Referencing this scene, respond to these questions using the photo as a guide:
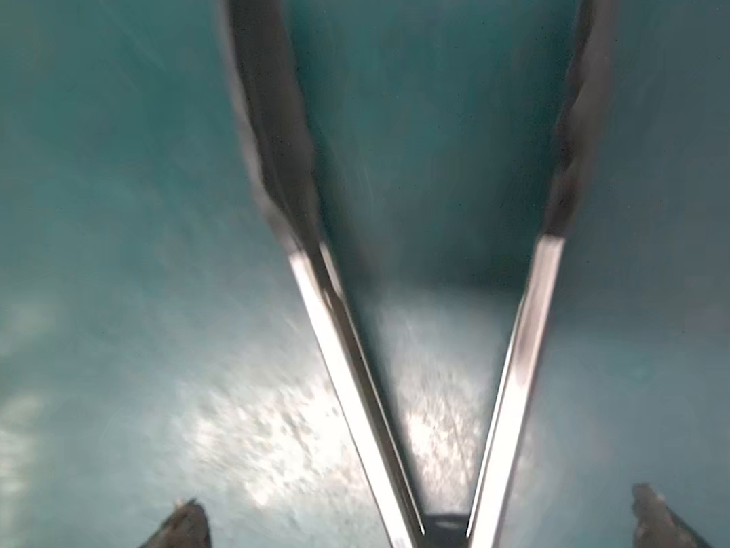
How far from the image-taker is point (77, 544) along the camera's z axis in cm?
20.4

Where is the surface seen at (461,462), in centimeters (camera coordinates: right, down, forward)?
(3.6, 6.4, 16.4)

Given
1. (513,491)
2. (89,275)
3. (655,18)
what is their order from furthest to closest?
1. (89,275)
2. (513,491)
3. (655,18)

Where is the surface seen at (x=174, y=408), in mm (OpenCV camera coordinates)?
(-72, 48, 186)

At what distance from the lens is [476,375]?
6.25 inches

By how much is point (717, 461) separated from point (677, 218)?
80 mm

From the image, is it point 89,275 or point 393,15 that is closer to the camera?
point 393,15

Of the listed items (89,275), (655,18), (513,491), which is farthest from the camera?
(89,275)

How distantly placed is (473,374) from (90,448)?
15.4 centimetres

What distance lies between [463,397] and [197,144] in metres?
0.127

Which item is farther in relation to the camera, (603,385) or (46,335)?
(46,335)

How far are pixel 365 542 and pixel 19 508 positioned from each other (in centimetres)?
14.5

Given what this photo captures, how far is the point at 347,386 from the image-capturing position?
146mm

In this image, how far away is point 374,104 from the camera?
0.510 ft

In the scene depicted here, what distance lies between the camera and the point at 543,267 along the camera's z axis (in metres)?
0.133

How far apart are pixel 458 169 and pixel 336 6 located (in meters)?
0.065

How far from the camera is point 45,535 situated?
0.678ft

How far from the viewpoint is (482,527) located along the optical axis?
150 millimetres

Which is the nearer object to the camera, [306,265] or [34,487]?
[306,265]

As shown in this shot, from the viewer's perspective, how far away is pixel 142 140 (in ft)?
0.575

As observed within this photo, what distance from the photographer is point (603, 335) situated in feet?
0.486

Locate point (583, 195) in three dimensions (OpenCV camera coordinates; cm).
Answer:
(7.3, -2.4, 14.4)

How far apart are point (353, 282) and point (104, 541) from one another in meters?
0.146
